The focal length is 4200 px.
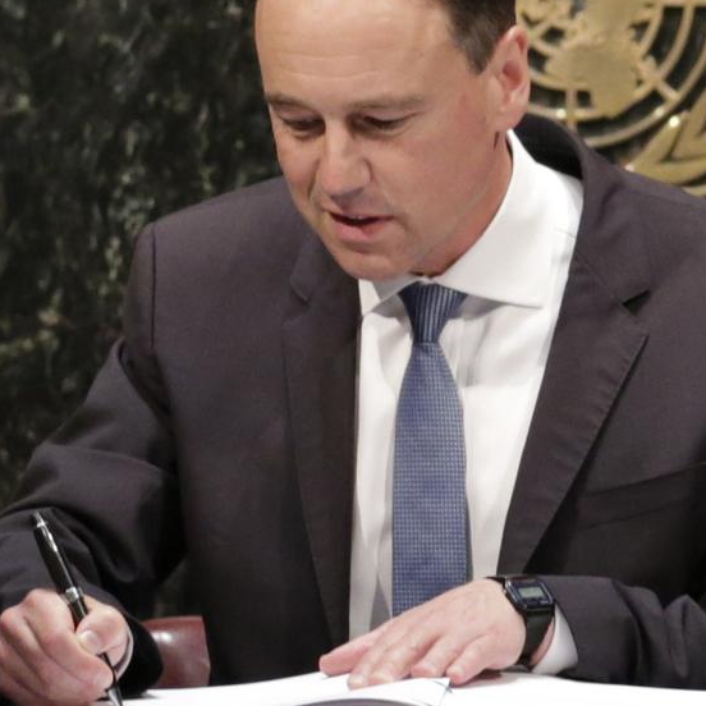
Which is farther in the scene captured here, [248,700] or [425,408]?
[425,408]

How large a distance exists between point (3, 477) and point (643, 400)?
3.08m

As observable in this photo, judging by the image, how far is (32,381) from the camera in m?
8.54

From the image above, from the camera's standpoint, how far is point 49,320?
8.51m

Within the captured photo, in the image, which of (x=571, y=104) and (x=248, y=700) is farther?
(x=571, y=104)

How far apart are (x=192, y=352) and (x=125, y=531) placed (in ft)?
1.50

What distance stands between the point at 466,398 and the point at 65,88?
2821mm

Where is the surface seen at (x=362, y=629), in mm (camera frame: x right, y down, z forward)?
(13, 376, 5711)

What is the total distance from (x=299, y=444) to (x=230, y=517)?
0.18 metres

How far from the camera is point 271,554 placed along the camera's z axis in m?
5.85

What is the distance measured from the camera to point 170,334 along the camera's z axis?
20.0 feet

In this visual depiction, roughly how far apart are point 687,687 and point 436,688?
0.79 metres

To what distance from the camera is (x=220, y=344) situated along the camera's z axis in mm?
6073

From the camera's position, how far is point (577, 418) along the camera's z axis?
5.63 m

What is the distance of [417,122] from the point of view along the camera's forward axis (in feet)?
17.6

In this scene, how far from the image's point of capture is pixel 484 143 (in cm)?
565

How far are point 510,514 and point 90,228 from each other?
10.0ft

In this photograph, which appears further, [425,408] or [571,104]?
[571,104]

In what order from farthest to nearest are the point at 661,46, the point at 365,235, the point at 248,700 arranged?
the point at 661,46 > the point at 365,235 > the point at 248,700

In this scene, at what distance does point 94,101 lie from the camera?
840 centimetres

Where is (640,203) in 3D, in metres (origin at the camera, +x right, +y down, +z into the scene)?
(0.42, -0.22, 6.08)

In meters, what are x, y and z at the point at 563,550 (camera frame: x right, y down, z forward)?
(0.28, 0.27, 5.64)

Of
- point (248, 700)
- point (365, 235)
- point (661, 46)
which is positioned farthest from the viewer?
point (661, 46)
